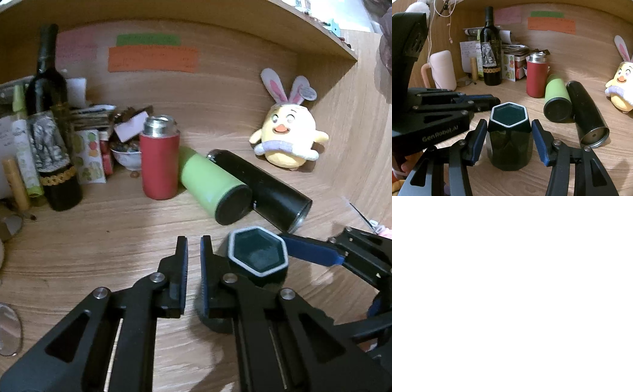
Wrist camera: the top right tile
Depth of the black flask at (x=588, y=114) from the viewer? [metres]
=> About 0.159 metres.
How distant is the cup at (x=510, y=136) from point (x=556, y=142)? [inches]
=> I'd say 1.9 inches.
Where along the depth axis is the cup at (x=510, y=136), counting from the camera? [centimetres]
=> Estimated at 10.4 centimetres.
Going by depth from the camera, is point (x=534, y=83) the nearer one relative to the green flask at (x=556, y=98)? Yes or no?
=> No
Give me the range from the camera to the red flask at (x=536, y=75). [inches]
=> 10.9 inches, roughly.
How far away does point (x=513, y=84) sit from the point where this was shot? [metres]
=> The camera is 0.397 metres from point (x=513, y=84).
